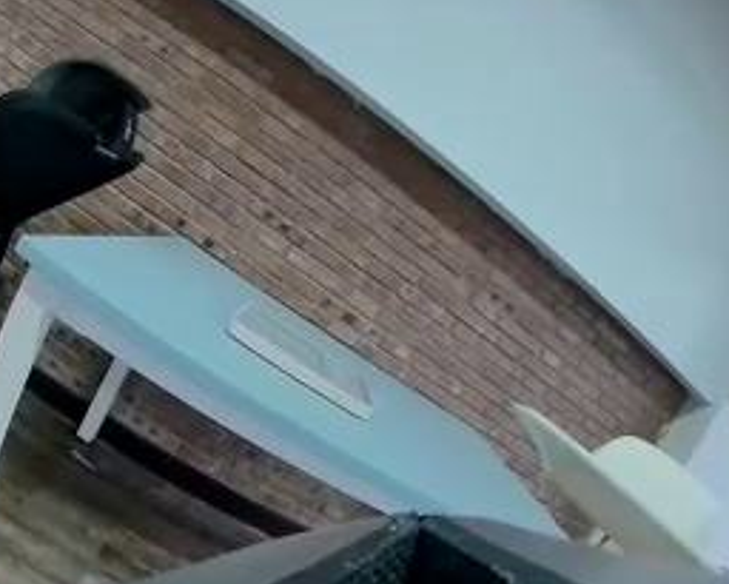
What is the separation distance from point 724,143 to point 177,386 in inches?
85.43

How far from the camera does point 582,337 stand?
1.602 m

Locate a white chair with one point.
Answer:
(625, 482)

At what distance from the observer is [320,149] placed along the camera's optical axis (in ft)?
4.586

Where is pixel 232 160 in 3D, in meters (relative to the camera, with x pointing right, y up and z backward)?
(-0.437, 0.427, -1.368)

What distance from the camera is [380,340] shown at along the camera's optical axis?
1.492 meters

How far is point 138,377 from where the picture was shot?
1.405 metres

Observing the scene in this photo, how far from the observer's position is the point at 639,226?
1.427 meters

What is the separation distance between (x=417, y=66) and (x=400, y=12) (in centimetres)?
19.4

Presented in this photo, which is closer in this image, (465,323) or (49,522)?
(49,522)

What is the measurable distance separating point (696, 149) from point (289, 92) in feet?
5.324

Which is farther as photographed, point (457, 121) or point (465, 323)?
point (465, 323)

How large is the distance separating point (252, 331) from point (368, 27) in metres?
1.032

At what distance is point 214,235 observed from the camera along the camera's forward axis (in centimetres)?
138.4

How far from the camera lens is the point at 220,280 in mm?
1159

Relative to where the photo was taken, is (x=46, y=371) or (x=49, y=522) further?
(x=46, y=371)

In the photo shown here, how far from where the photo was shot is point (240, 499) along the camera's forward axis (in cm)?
149.9

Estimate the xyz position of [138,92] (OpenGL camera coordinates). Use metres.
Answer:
(-0.544, 0.469, -0.927)
